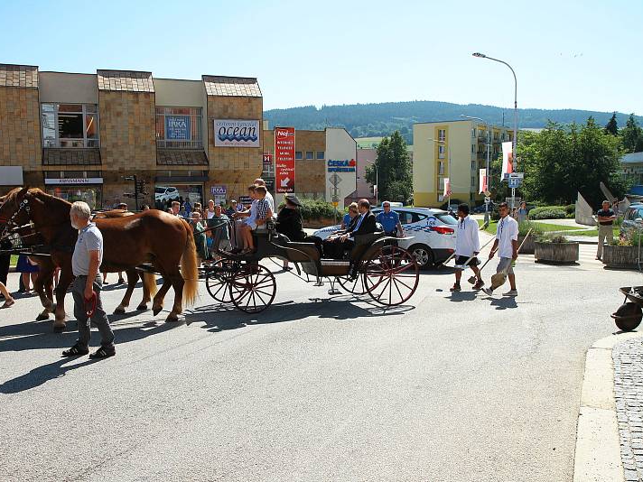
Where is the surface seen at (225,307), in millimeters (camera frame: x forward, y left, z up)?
(12006, 1786, -1232)

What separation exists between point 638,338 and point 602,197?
52018mm

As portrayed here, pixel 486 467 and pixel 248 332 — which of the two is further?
pixel 248 332

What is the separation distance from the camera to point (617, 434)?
216 inches

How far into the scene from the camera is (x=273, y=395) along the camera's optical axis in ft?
21.9

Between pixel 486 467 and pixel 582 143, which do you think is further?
pixel 582 143

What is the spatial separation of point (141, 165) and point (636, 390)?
113 ft

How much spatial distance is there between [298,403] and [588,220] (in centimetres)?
3930

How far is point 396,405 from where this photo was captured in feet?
21.1

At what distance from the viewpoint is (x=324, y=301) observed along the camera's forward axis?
12.8m

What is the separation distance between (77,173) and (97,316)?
31562 millimetres

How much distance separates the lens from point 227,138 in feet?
130

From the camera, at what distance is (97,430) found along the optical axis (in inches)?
223

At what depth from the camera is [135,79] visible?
37763mm

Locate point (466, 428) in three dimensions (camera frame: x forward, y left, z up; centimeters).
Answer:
(584, -130, -168)

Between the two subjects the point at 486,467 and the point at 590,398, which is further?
the point at 590,398

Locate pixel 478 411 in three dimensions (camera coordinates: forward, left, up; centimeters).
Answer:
(630, -151, -165)

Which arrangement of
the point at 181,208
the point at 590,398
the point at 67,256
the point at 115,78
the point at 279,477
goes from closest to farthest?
1. the point at 279,477
2. the point at 590,398
3. the point at 67,256
4. the point at 181,208
5. the point at 115,78

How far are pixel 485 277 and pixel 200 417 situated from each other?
39.5ft

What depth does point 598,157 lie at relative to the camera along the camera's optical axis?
187ft

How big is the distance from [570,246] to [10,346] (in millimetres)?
16303

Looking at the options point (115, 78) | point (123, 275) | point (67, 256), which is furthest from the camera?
point (115, 78)

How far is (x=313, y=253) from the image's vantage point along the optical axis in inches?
460
